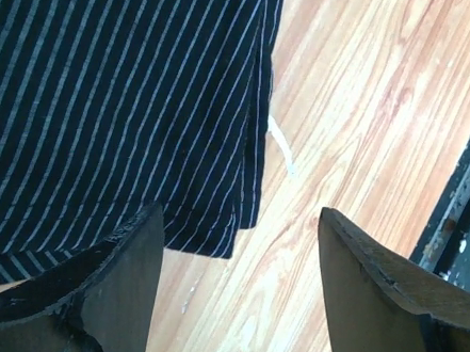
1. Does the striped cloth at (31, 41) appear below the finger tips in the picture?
no
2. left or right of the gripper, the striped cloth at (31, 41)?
left
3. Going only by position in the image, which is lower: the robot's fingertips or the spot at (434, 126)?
the robot's fingertips
